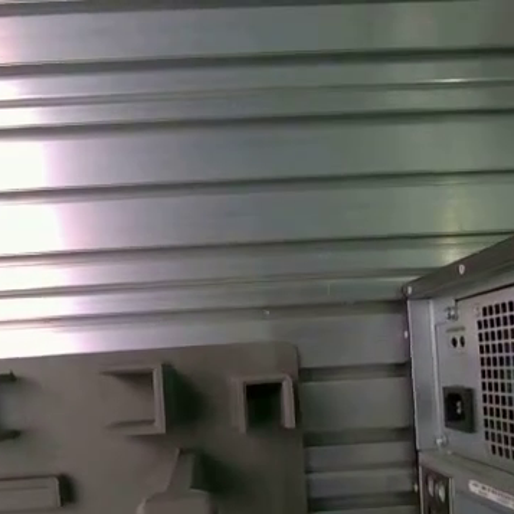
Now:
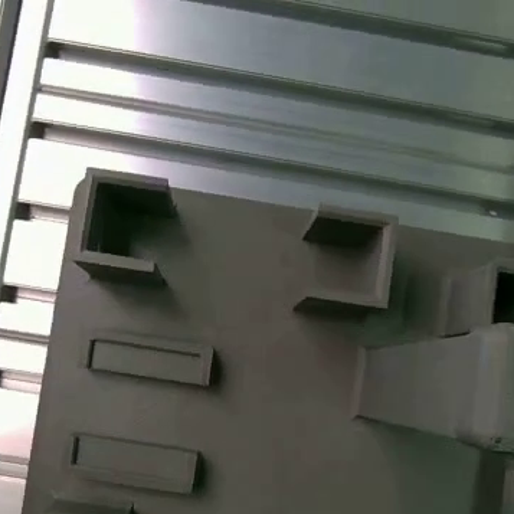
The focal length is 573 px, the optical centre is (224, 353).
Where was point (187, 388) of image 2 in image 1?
[47, 510]
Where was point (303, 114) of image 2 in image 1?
[97, 275]
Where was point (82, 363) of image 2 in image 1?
out of view
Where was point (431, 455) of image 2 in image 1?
out of view
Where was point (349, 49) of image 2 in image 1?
[122, 215]
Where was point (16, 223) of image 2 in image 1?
out of view
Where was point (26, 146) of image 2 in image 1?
out of view
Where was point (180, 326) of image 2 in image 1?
[35, 462]
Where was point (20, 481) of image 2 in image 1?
out of view
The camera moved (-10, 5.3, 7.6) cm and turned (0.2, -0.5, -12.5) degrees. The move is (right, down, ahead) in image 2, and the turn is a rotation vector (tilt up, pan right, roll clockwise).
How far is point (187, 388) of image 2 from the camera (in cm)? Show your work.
In image 1: (47, 510)
Lens distortion: small
Corrected for the turn = (47, 510) rotated by (-0.2, 0.5, 12.5) degrees = (22, 470)
Parallax in x = 22 - 187 = -165 px
Pixels from centre = 22 - 224 = -202 px
Depth = (focal length * move right - pixels from centre * move ahead) / parallax = (573 * (-10) - (-202) * 7.6) / (-165) = (-5730 - (-1535.2)) / (-165) = -4194.8 / (-165) = 25.4 cm
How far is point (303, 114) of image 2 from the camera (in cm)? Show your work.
In image 1: (97, 275)
Lens distortion: small
Corrected for the turn = (97, 275) rotated by (-0.2, 0.5, 12.5) degrees = (122, 252)
Parallax in x = 122 - 303 = -181 px
Pixels from centre = 122 - 224 = -102 px
Depth = (focal length * move right - pixels from centre * move ahead) / parallax = (573 * (-10) - (-102) * 7.6) / (-181) = (-5730 - (-775.2)) / (-181) = -4954.8 / (-181) = 27.4 cm
